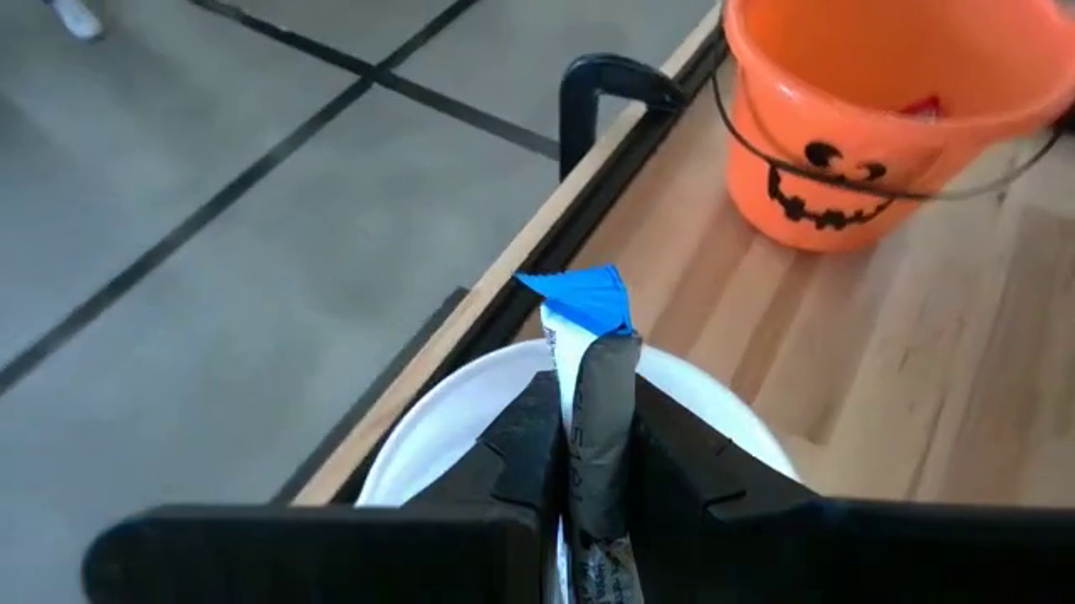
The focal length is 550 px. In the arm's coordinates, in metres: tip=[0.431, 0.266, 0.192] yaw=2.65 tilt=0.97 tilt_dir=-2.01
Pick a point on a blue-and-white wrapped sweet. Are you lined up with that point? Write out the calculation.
Blue-and-white wrapped sweet: pixel (592, 359)
Going straight down, the gripper lands at: (591, 401)
Error right in the picture: about 0.000 m
Error up in the picture: about -0.007 m, after correcting for the viewing angle (in raw pixels, the point is above the landing spot)
Picture right, in the arm's axes = (cos(yaw), sin(yaw)) = (cos(2.65), sin(2.65)) = (-0.882, 0.472)
Picture up, in the arm's axes = (-sin(yaw), cos(yaw)) = (-0.472, -0.882)
Move = error right * picture right + error up * picture up = 0.000 * (-0.882, 0.472) + (-0.007) * (-0.472, -0.882) = (0.003, 0.006) m
New position = tip + move = (0.431, 0.266) + (0.003, 0.006) = (0.434, 0.272) m
Distance to move = sqrt(0.003^2 + 0.006^2) = 0.007 m
Lined up (within 0.02 m)? 0.007 < 0.02, so yes
